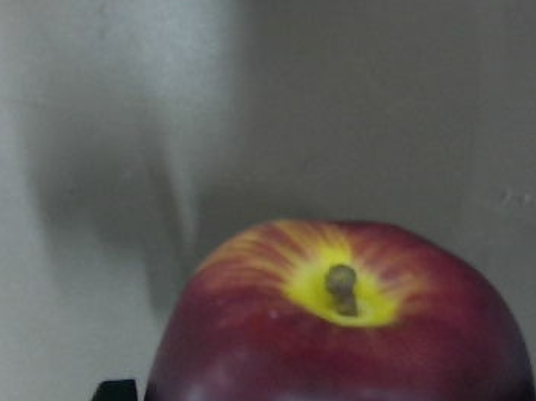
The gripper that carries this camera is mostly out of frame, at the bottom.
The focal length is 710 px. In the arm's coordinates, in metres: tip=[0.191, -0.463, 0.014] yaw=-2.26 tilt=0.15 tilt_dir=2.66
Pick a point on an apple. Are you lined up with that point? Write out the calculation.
Apple: pixel (339, 363)
Where the gripper would land: (342, 336)
Offset right in the picture ≈ -0.006 m
Offset up in the picture ≈ 0.024 m, after correcting for the viewing angle (in raw pixels, the point is below the landing spot)
Picture right, in the arm's axes = (cos(yaw), sin(yaw)) = (cos(-2.26), sin(-2.26)) = (-0.636, -0.772)
Picture up, in the arm's axes = (-sin(yaw), cos(yaw)) = (0.772, -0.636)
Move = offset right · picture right + offset up · picture up = -0.006 · (-0.636, -0.772) + 0.024 · (0.772, -0.636) = (0.022, -0.011) m
Target = tip + move = (0.191, -0.463) + (0.022, -0.011) = (0.213, -0.474) m
Distance to move = √(0.022² + (-0.011)²) = 0.025 m
Lined up (within 0.02 m)? 0.025 ≥ 0.02, so no
